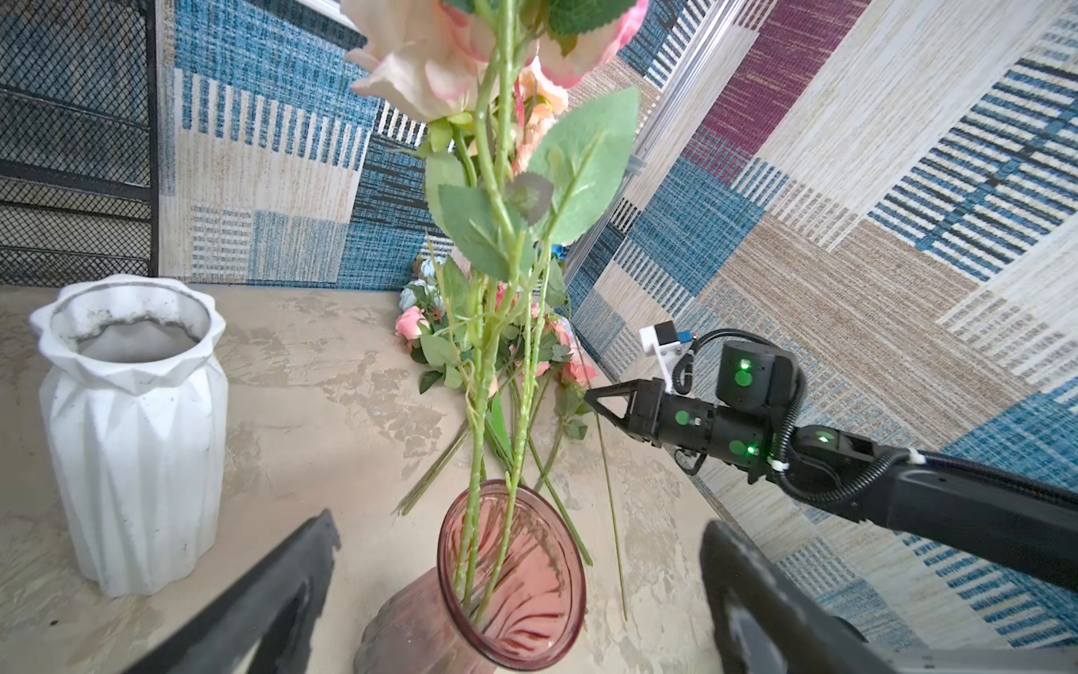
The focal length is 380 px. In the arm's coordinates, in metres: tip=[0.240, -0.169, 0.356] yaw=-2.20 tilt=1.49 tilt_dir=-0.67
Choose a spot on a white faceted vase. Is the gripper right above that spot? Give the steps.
White faceted vase: pixel (136, 385)
Spot straight below the gripper: below the picture
Gap right in the picture ~ -0.154 m
Gap up in the picture ~ 0.092 m
Picture right, in the arm's axes = (cos(yaw), sin(yaw)) = (cos(-2.20), sin(-2.20)) = (-0.589, -0.808)
Picture up, in the arm's axes = (-sin(yaw), cos(yaw)) = (0.808, -0.589)
Move = gap right * picture right + gap up * picture up = -0.154 * (-0.589, -0.808) + 0.092 * (0.808, -0.589) = (0.165, 0.070) m
Target = tip + move = (0.240, -0.169) + (0.165, 0.070) = (0.405, -0.099) m
Length of the move = sqrt(0.165**2 + 0.070**2) = 0.179 m
Lined up (within 0.02 m)? 0.179 >= 0.02, so no
